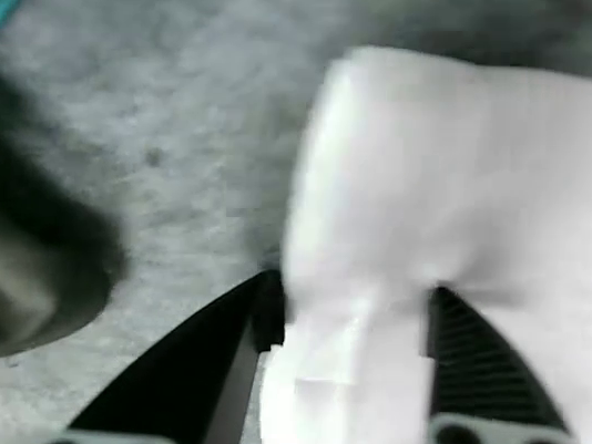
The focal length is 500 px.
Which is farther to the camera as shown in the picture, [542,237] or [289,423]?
[289,423]

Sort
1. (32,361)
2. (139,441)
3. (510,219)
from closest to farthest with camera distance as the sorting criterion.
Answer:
(139,441), (510,219), (32,361)

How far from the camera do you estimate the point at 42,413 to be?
0.16 meters

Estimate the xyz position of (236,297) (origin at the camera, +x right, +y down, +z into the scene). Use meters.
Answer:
(-0.014, 0.018, 0.120)

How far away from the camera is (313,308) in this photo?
0.14 meters

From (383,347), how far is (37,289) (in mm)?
88

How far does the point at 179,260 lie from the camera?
13.9cm

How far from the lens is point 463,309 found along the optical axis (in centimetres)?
11.2

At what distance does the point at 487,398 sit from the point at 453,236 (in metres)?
0.04

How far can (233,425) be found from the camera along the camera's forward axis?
9.8 centimetres

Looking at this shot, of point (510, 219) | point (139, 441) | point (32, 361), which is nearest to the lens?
point (139, 441)

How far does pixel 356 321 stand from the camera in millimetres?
136

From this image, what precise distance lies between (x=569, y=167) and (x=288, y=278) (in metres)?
0.07

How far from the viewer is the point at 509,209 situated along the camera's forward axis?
11.6 centimetres

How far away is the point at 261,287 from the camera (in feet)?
0.41

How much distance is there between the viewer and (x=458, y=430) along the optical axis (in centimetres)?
7.7

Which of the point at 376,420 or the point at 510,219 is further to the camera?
the point at 376,420

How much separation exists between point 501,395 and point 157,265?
3.62 inches

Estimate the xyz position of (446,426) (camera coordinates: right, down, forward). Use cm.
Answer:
(2.2, 3.1, 7.7)

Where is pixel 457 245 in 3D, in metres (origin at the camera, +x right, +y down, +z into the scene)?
(0.039, 0.006, 0.122)

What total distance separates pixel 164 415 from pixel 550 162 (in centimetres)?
9.2

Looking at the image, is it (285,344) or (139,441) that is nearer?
(139,441)

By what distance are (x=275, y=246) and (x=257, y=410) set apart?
2.19 inches
